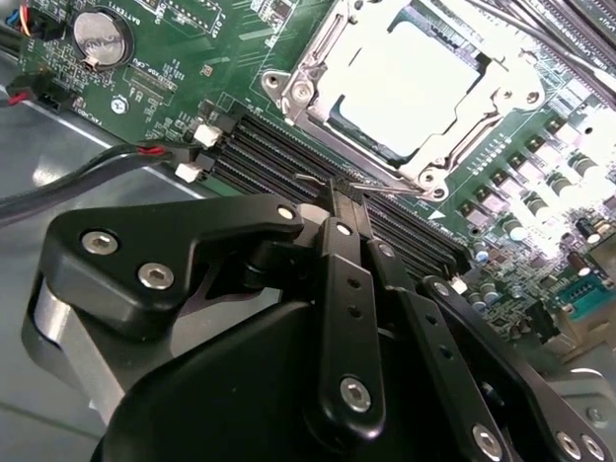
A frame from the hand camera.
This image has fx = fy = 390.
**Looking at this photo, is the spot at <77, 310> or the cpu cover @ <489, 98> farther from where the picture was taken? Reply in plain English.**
It's the cpu cover @ <489, 98>.

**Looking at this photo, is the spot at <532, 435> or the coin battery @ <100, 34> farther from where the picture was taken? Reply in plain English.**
It's the coin battery @ <100, 34>.

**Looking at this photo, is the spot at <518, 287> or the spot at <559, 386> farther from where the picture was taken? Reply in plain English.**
It's the spot at <518, 287>.

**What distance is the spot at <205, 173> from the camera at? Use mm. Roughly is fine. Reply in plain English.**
Close to 174 mm.

